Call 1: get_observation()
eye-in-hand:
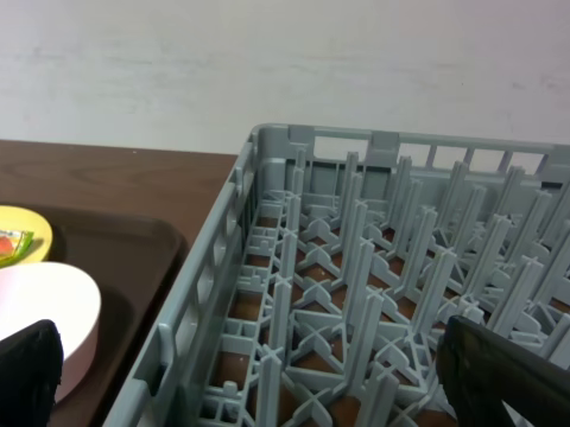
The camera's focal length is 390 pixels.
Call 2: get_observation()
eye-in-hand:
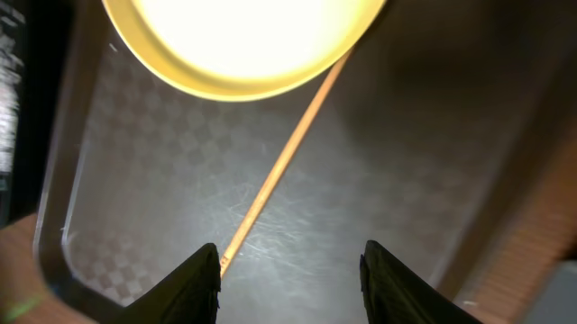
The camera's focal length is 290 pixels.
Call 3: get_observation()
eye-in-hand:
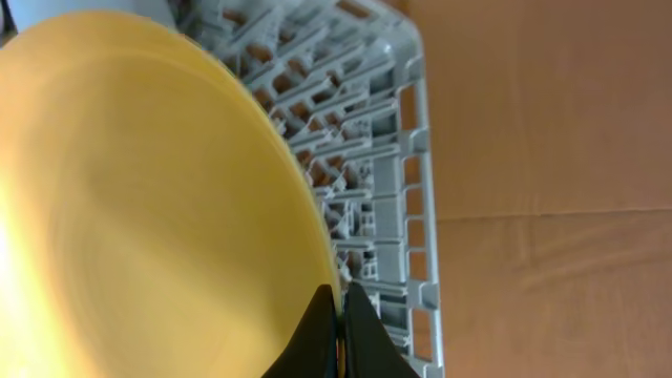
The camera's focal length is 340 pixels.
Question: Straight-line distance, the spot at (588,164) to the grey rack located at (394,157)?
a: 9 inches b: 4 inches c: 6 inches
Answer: a

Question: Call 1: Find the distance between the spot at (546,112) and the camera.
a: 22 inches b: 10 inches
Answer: a

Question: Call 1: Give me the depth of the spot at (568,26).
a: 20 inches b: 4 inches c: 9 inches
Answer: a

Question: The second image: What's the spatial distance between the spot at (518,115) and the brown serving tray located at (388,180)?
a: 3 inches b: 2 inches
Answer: a

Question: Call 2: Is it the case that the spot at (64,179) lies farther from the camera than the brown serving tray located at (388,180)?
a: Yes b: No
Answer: a

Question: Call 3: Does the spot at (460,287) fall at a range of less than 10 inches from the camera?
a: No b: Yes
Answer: a

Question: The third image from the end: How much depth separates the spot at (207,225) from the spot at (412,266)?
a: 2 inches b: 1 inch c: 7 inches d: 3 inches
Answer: d

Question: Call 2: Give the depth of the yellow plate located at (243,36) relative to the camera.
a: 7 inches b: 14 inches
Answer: a

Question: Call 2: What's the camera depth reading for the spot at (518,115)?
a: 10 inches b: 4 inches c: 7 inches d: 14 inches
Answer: c

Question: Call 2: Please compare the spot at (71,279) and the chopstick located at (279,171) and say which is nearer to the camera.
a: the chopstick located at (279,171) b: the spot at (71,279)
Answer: a

